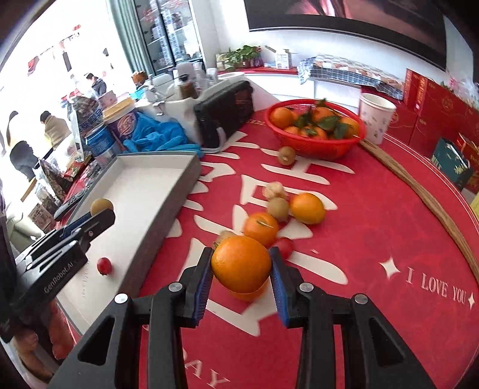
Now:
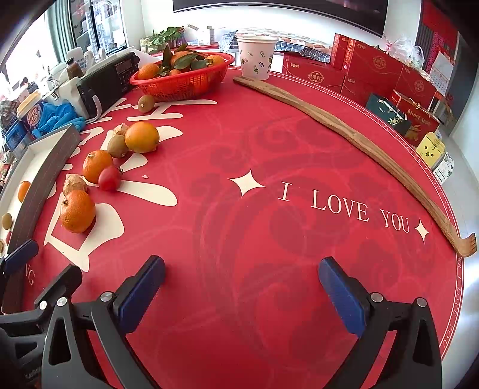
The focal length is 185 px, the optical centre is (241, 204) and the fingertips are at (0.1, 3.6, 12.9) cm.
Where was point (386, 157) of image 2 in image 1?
[463, 240]
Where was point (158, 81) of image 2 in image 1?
[310, 142]
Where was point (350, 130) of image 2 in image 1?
[445, 215]
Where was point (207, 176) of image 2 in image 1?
[365, 258]
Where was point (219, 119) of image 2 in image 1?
[362, 196]
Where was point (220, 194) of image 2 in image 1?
[374, 276]
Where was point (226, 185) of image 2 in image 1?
[378, 268]
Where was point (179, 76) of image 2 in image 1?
[332, 143]
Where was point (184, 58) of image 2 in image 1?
[329, 118]
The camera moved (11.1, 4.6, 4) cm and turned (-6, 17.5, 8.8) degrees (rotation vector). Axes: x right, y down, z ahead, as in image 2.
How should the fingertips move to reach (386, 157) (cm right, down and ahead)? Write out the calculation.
Match in image 1: (463, 240)
Lens distortion: too large to triangulate
Estimated depth: about 16.3 cm
Right of the camera: about 17.2 cm
Down from the camera: about -5.6 cm
From the fingertips = (right, down, depth) - fingertips = (17.2, -5.6, 16.3) - (0.1, 3.6, 12.9) = (17.1, -9.2, 3.4) cm
Would the fingertips close on that exact spot? no
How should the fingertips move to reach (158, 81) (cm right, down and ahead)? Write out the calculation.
Match in image 1: (310, 142)
Lens distortion: too large to triangulate
Estimated depth: about 17.9 cm
Right of the camera: about -10.5 cm
Down from the camera: about -15.6 cm
From the fingertips = (right, down, depth) - fingertips = (-10.5, -15.6, 17.9) - (0.1, 3.6, 12.9) = (-10.6, -19.2, 5.0) cm
Would the fingertips close on that exact spot? no
